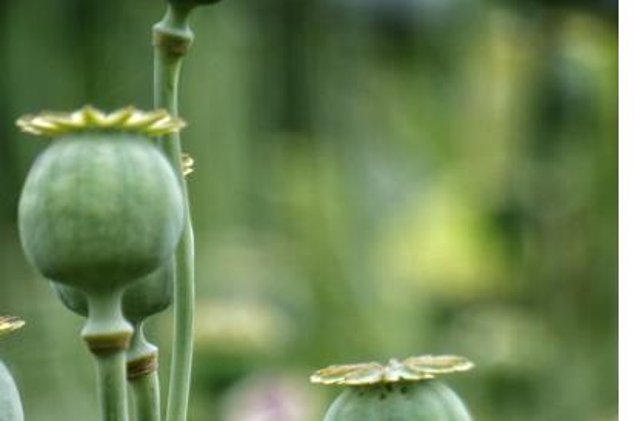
| the green plant stalk at pixel (182, 355) camera range | 61.1 centimetres |
| the star-shaped pod cap at pixel (100, 122) real-world length | 3.9 centimetres |
